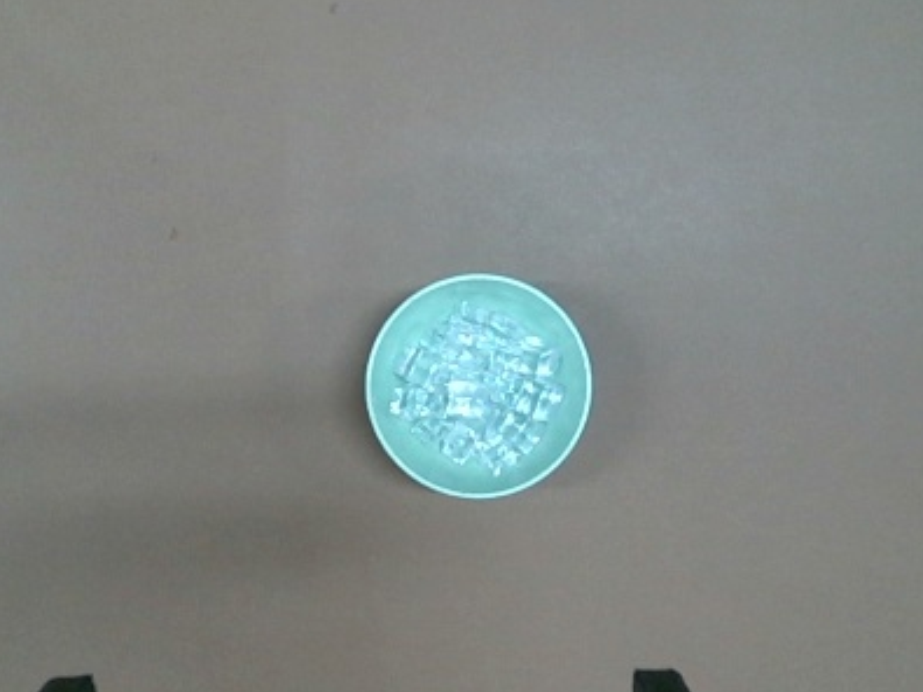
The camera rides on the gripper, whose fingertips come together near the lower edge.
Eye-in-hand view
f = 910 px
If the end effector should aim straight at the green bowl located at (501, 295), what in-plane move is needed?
right by 0.06 m; up by 0.05 m
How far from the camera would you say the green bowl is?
0.56 m
